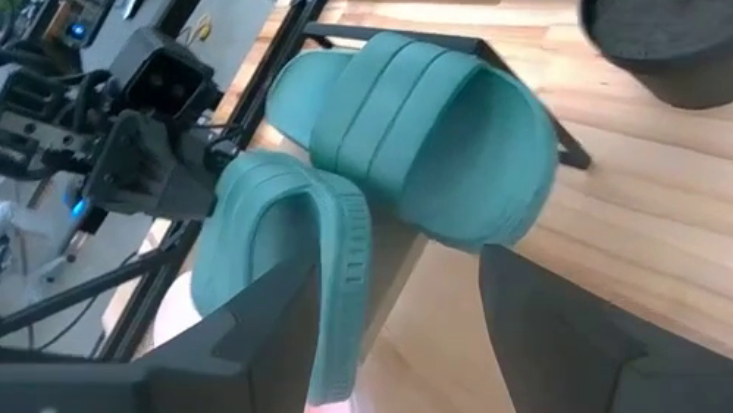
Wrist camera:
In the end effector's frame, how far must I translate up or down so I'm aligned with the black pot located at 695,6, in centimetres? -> up 5.4 cm
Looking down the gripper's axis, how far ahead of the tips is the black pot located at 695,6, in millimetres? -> 221 mm
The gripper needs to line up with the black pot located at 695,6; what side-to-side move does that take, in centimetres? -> right 20.0 cm
